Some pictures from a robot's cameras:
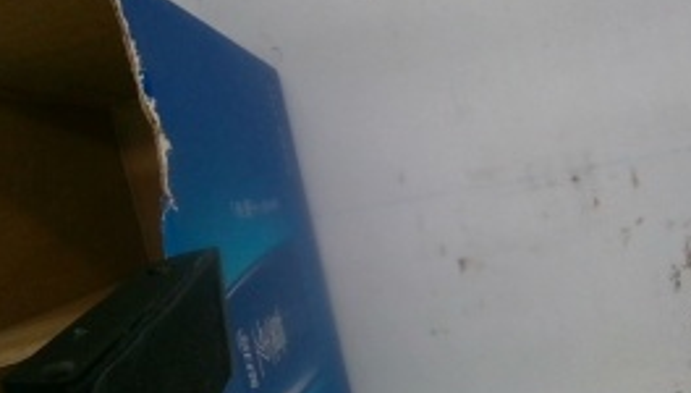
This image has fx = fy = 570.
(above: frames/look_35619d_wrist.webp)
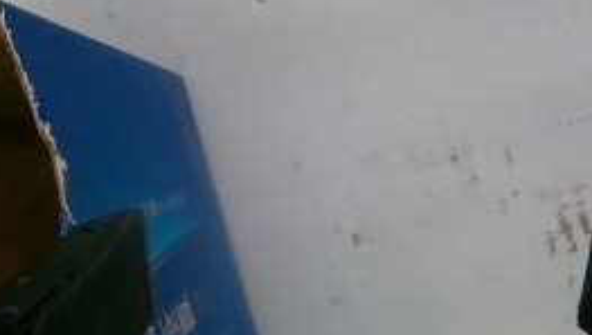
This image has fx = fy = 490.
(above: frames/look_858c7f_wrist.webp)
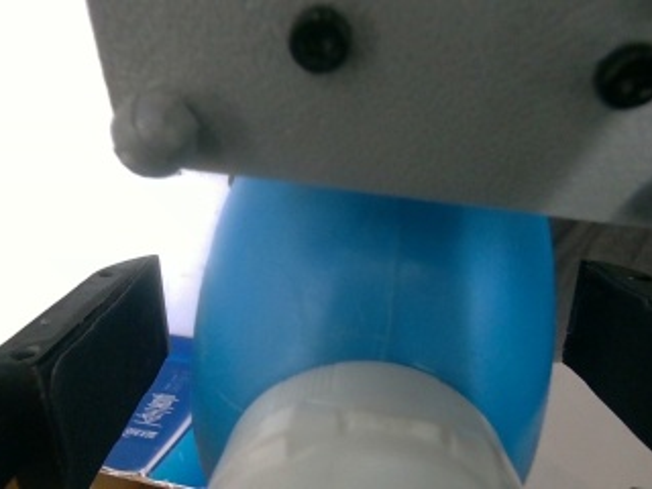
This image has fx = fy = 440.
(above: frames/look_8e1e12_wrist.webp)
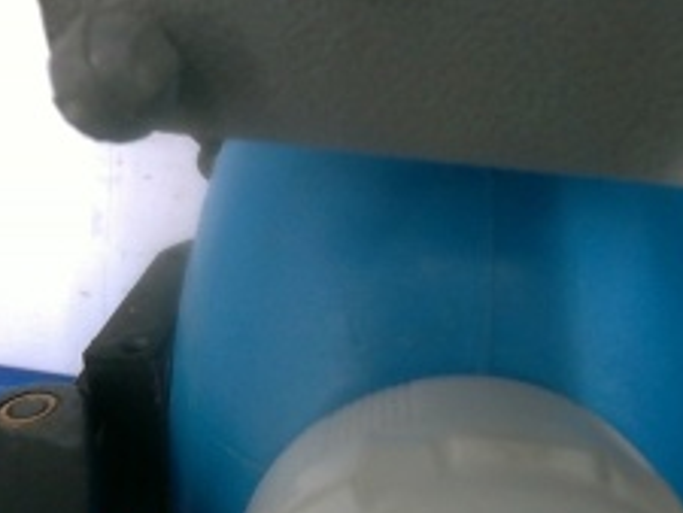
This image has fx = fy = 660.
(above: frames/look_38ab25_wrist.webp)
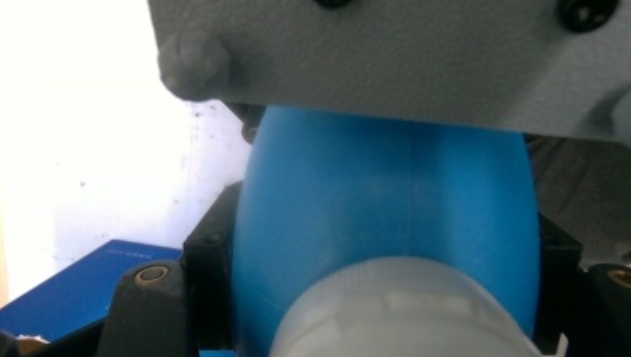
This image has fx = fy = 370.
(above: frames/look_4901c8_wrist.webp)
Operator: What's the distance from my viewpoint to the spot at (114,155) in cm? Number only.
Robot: 38.2
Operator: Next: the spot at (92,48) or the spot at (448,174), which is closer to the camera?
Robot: spot at (448,174)
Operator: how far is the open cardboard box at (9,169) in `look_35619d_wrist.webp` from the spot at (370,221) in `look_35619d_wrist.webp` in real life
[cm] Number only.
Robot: 16.6
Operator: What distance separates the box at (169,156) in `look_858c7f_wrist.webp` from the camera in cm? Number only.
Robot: 24.8
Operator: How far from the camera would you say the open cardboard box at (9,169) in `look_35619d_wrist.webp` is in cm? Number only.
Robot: 25.2
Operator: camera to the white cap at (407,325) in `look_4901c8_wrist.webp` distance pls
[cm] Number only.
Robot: 4.7
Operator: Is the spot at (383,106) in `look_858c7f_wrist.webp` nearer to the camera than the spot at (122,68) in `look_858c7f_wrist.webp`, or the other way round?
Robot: spot at (122,68) in `look_858c7f_wrist.webp`
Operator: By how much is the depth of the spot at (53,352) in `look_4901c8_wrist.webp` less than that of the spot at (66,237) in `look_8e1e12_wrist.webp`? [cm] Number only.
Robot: 32.2
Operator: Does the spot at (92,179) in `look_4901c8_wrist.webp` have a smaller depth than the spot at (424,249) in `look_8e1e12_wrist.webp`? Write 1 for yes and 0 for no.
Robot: 0
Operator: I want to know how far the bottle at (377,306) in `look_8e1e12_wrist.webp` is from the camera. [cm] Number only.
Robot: 6.6
